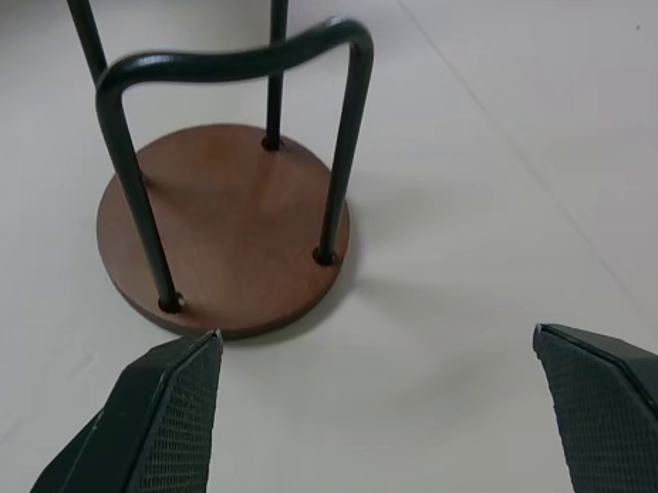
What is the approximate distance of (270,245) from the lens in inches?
8.84

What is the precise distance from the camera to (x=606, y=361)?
3.12 inches

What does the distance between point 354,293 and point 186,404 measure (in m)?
0.151

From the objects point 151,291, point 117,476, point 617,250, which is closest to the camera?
point 117,476

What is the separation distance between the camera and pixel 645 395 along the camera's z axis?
70mm

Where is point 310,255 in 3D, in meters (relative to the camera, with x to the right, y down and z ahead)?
(-0.007, 0.004, 0.224)

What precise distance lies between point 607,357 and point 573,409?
0.045ft

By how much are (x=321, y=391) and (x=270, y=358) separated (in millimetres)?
23

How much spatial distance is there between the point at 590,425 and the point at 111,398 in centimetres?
6.8

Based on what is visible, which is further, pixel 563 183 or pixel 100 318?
pixel 563 183

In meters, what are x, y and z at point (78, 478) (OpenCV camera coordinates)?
(-0.028, 0.026, 0.060)

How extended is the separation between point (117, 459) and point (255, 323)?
14.3cm

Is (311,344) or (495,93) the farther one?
(495,93)

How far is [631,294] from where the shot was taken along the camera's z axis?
25.0 cm

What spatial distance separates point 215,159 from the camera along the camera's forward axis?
247mm

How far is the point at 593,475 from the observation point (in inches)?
3.17

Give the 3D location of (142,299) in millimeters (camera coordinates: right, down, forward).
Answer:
(-69, 20, 205)

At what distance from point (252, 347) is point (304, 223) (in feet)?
0.184

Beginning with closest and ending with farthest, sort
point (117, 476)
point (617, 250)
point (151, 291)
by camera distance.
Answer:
point (117, 476), point (151, 291), point (617, 250)

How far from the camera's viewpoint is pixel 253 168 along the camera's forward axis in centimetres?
24.6

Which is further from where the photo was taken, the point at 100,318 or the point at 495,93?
the point at 495,93

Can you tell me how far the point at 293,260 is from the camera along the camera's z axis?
222mm

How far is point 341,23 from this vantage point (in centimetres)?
12.0
